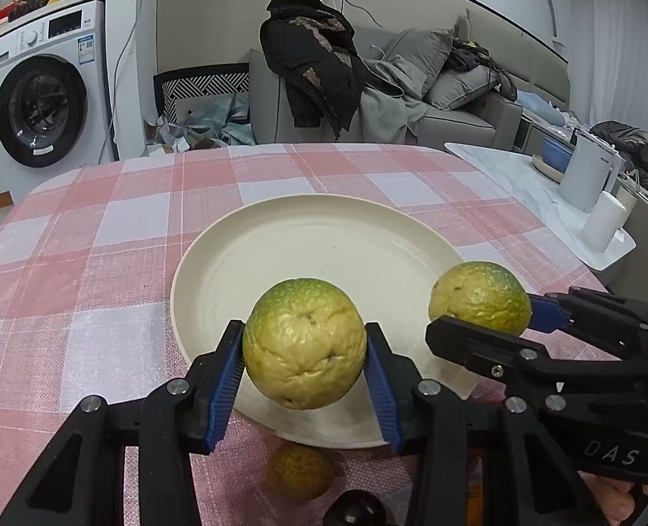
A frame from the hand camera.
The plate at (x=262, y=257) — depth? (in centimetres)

It's 21.7 cm away.

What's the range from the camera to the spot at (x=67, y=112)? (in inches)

Looks like 29.7 in.

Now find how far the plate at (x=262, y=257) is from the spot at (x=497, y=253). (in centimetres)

Best guess: 22.7 cm.

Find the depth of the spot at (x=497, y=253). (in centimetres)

The camera is 27.1 cm from the spot at (x=497, y=253).

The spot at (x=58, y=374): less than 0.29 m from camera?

yep

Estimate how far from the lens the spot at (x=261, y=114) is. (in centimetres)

Estimated at 121.1 cm.

